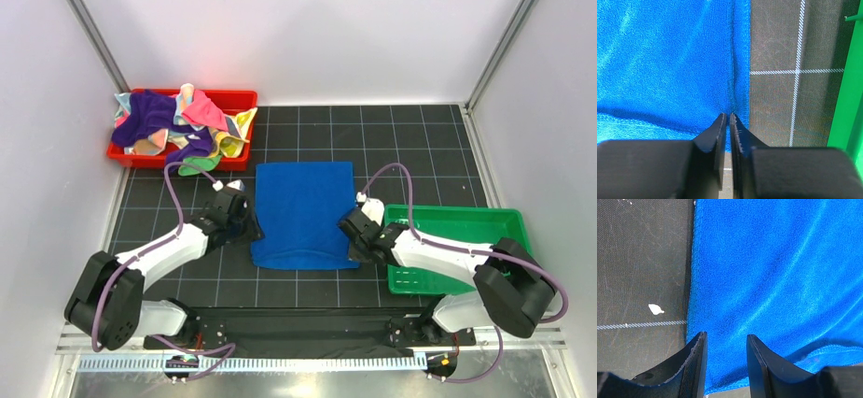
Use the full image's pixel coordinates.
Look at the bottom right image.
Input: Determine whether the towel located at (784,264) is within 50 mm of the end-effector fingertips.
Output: no
